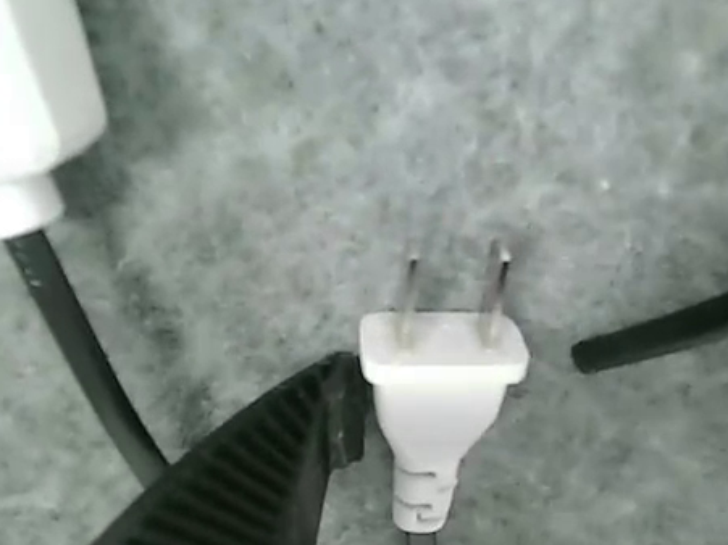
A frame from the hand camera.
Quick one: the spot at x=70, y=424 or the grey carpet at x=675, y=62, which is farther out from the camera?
The spot at x=70, y=424
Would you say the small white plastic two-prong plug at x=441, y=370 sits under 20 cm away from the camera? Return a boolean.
True
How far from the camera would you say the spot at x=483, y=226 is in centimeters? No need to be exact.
11 cm
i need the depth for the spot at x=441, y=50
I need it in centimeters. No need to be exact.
10 cm
